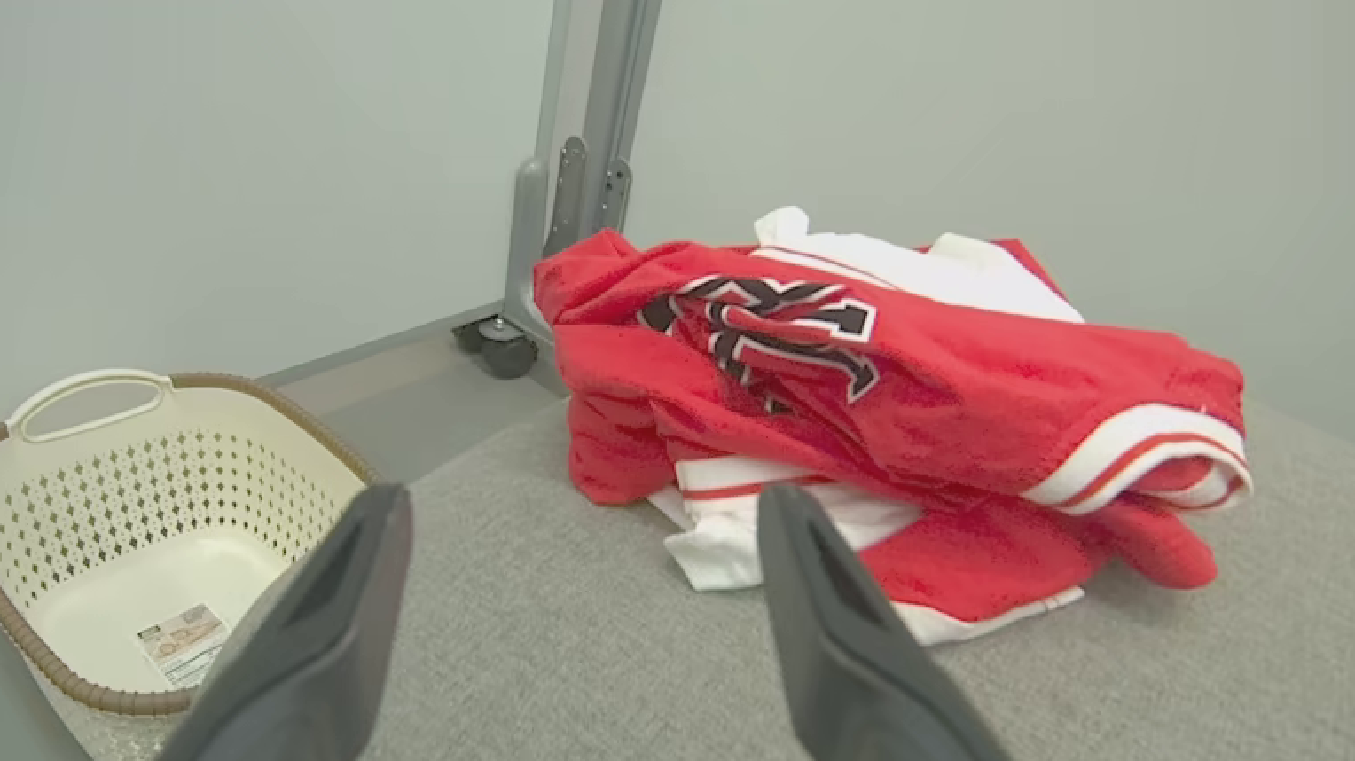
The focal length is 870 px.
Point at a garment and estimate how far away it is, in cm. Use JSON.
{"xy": [999, 433], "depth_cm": 23.5}
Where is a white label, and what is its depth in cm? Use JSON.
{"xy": [180, 646], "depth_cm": 65.7}
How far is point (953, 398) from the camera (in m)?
0.235
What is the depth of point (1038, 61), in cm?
71.0
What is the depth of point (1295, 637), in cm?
27.7
